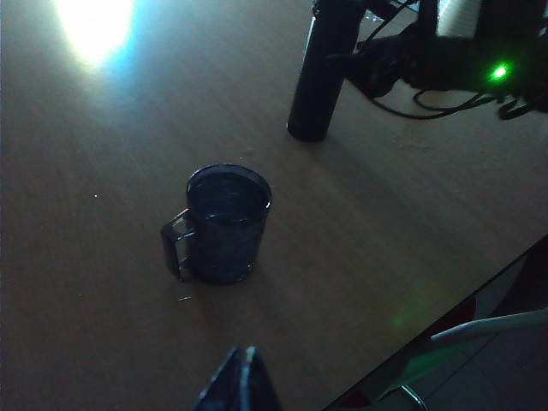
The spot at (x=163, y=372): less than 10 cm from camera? No
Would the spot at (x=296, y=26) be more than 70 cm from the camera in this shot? Yes
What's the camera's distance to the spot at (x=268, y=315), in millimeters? 385 mm
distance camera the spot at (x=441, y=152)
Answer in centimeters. 66 cm
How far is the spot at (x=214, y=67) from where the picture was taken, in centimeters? 73 cm
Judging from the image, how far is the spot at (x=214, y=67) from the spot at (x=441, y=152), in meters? 0.43 m
